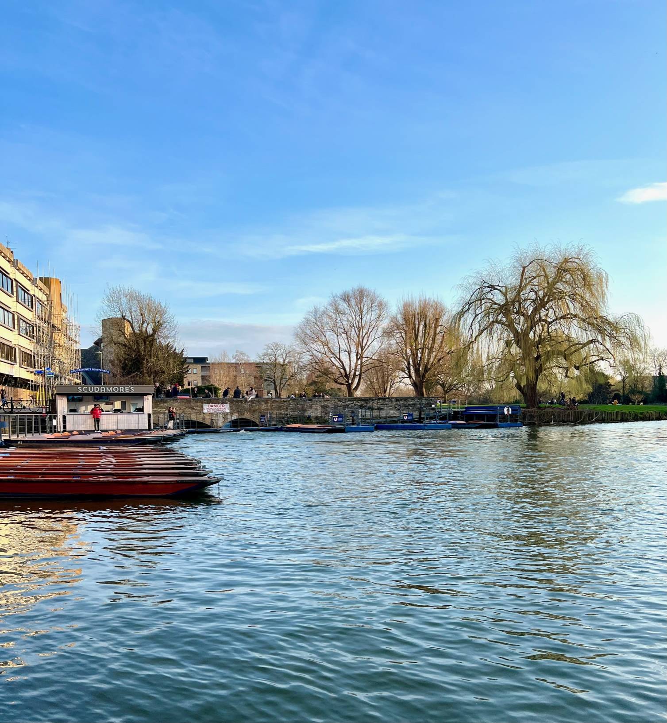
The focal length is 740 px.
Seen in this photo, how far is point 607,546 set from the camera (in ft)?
38.5

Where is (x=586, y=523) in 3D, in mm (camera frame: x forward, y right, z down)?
(13797, 4697, 3019)

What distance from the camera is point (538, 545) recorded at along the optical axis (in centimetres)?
1194

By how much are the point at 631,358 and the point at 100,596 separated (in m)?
47.2

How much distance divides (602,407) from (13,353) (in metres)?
47.9

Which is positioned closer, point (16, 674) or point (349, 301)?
point (16, 674)

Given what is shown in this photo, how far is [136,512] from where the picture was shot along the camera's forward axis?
16375 millimetres

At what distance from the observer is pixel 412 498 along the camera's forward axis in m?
17.7

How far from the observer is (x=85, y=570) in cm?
1058

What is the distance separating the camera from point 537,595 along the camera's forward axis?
8898 millimetres

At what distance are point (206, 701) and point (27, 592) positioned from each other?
4.29 meters

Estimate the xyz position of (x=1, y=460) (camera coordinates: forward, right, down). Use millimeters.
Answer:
(21016, -9398, 2794)

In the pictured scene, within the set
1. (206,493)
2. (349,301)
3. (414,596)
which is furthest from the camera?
(349,301)

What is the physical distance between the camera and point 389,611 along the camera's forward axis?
27.6 feet

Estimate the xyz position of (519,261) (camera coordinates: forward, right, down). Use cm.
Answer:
(5209, 1305, -702)

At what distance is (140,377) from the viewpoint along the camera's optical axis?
221ft

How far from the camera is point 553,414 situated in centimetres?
5756

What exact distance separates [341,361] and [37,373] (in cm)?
2908

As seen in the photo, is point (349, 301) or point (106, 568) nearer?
point (106, 568)

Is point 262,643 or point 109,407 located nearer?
point 262,643

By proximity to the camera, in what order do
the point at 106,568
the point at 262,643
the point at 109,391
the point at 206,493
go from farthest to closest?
the point at 109,391 > the point at 206,493 > the point at 106,568 > the point at 262,643

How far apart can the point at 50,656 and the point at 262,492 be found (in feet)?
40.4

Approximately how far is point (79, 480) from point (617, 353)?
4115cm
